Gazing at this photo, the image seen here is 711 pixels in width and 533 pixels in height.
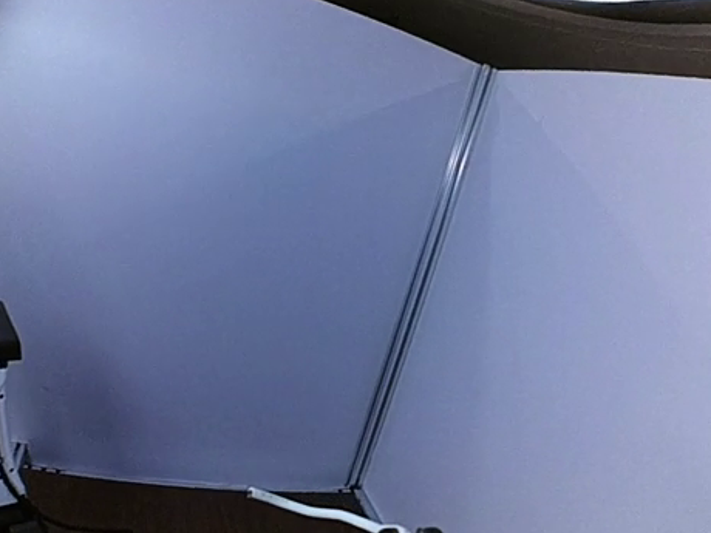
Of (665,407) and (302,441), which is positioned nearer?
(665,407)

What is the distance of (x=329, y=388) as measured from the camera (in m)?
1.058

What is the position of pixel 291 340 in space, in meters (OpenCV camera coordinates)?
(-0.123, 0.141, 0.995)

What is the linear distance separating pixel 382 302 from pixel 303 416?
11.46 inches

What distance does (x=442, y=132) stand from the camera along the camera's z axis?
96.5 cm

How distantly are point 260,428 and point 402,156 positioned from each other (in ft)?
1.999

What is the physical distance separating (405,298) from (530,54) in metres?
2.704

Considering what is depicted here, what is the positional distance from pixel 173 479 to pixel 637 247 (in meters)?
0.951

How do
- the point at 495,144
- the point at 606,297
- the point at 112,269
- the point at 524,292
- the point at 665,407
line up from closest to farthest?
the point at 665,407 → the point at 606,297 → the point at 524,292 → the point at 112,269 → the point at 495,144

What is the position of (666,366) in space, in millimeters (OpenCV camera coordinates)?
(354, 115, 519)

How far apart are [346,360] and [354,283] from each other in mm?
166

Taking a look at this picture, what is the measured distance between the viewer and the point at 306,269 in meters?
0.961

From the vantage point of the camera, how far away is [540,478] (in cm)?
66.5

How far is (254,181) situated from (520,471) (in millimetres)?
631

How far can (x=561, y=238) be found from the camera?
71.7 cm

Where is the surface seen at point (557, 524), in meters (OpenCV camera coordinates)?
(0.268, 0.351, 0.614)

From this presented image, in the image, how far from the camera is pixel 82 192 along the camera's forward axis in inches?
30.80

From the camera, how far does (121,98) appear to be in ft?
2.485

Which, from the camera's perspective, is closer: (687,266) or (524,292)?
(687,266)

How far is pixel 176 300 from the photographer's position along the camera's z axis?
2.931ft

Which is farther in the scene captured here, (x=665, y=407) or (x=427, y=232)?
(x=427, y=232)

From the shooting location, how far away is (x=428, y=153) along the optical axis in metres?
0.970

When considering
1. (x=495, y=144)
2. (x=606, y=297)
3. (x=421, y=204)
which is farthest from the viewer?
(x=421, y=204)
